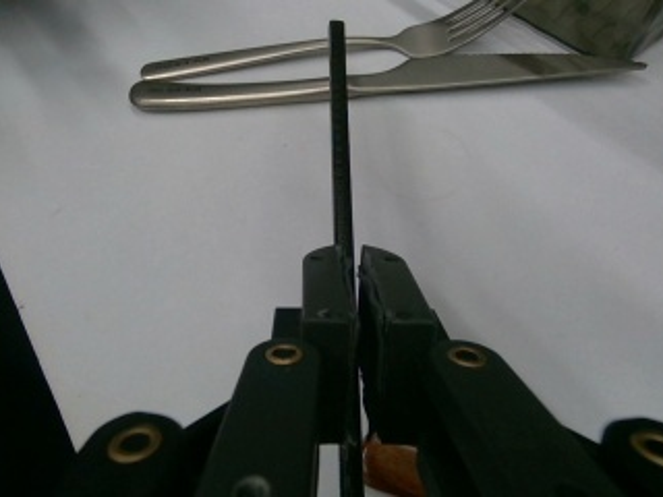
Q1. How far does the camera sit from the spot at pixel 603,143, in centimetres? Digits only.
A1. 18.4

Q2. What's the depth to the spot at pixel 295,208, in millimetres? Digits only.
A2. 184

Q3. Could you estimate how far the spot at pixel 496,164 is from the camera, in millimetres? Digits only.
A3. 185

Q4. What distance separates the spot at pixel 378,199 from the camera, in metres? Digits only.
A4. 0.182

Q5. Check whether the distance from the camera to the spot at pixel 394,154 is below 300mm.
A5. yes

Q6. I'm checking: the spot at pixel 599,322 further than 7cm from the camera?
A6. yes

